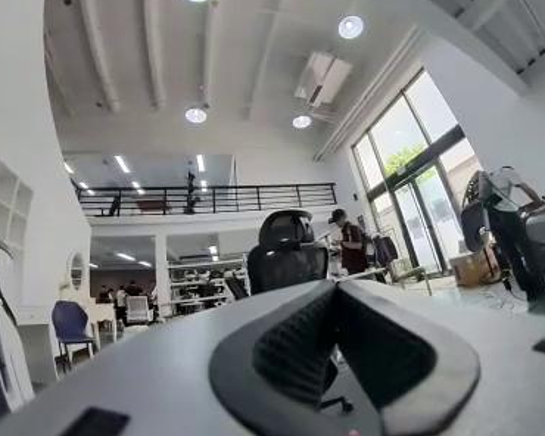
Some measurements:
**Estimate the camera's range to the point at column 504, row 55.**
approximately 1.26 m

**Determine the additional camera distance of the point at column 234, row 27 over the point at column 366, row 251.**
approximately 1.41 m

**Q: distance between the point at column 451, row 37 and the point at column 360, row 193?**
approximately 5.21 m

